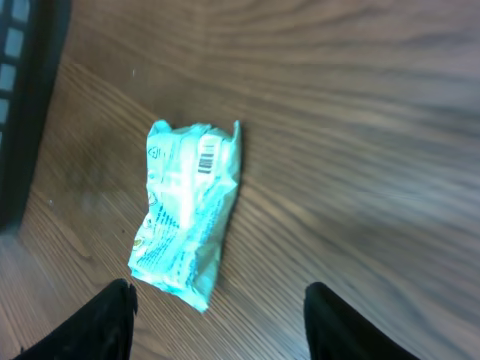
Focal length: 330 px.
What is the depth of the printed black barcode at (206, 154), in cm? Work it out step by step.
Real size ≈ 1.9 cm
Edge pixels: (204, 173), (208, 144)
Size in the image = √((208 - 204)² + (173 - 144)²) = 29 px
Depth = focal length · real size / size in the image = 330 · 1.9 / 29 = 21.6 cm
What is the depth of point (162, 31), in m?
0.27
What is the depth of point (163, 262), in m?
0.22
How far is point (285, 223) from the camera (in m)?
0.20
